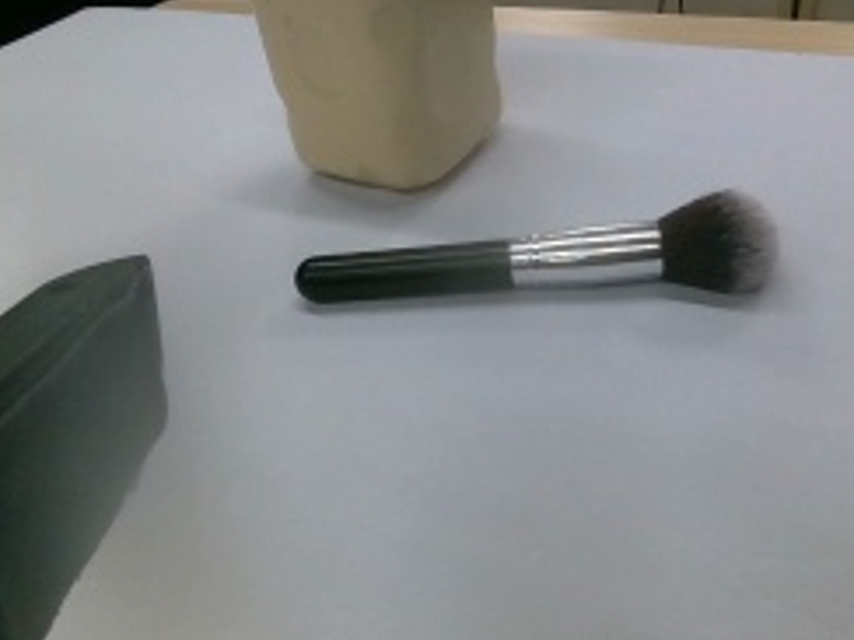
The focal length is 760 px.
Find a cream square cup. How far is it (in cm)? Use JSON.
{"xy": [379, 33], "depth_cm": 28.2}
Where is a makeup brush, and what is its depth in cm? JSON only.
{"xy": [544, 257], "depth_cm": 25.7}
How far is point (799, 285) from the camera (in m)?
0.248
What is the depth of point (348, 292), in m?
0.270
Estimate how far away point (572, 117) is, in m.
0.368
